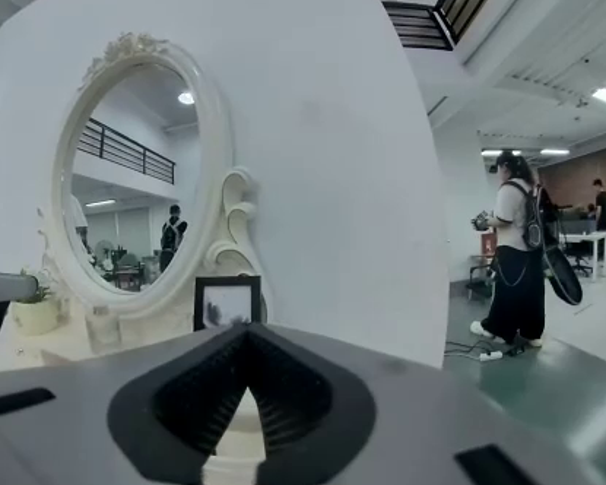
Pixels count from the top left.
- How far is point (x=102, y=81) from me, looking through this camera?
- Roughly 0.34 m
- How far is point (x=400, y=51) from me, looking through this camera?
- Roughly 0.40 m
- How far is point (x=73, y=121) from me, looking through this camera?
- Roughly 0.34 m
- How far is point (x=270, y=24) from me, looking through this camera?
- Roughly 0.37 m
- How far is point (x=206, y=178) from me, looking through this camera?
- Roughly 0.35 m
